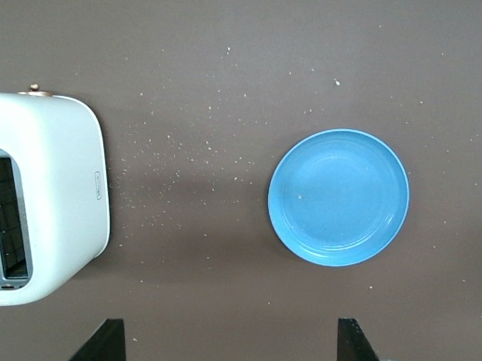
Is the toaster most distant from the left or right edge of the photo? right
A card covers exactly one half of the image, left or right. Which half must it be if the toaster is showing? right
